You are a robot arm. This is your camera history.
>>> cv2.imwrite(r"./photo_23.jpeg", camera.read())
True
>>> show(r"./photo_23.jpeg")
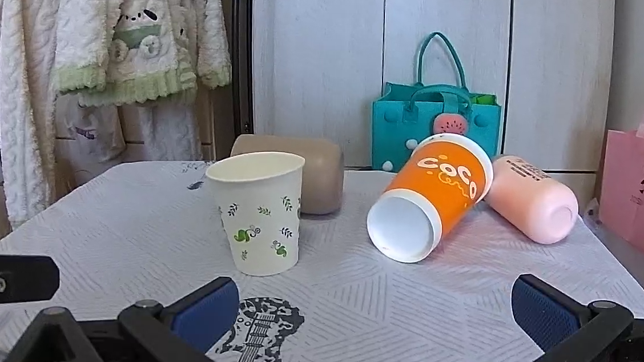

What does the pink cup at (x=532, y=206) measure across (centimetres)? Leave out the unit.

5.6

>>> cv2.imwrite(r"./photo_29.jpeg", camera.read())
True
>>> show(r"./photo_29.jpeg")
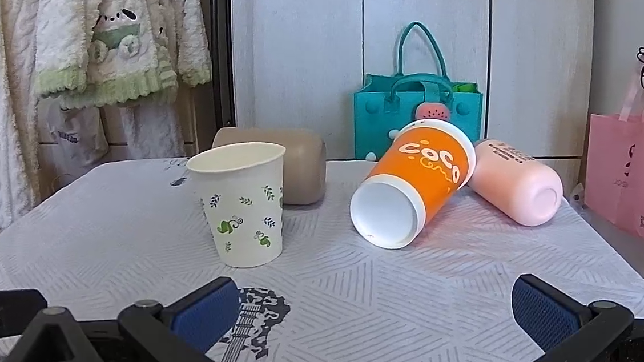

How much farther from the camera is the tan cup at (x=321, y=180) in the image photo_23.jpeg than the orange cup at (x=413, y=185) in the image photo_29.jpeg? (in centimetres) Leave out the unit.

6.5

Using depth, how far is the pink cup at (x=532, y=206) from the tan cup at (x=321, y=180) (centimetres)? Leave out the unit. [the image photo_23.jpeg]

19.1

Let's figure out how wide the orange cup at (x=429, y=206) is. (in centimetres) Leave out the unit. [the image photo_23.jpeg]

6.5

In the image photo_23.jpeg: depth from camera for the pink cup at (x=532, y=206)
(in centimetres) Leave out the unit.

35.5

